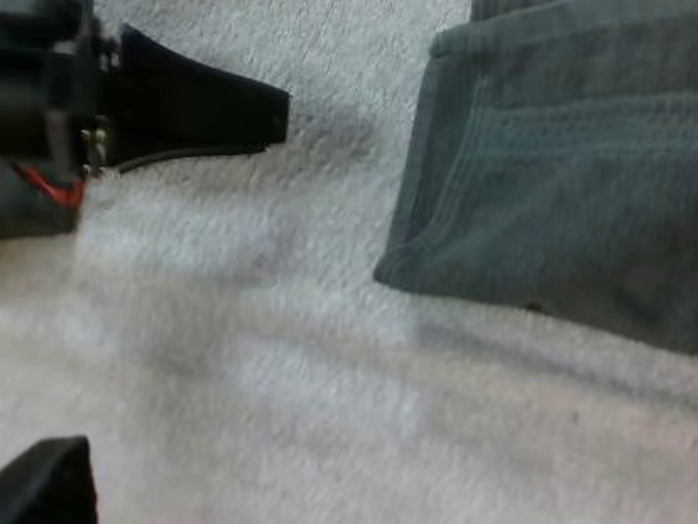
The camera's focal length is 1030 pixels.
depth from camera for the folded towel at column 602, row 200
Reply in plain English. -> Around 36.6 cm.
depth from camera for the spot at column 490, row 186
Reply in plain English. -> Around 41.2 cm.
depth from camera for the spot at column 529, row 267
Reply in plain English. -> Around 36.8 cm.
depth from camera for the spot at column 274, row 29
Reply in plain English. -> Around 51.8 cm.
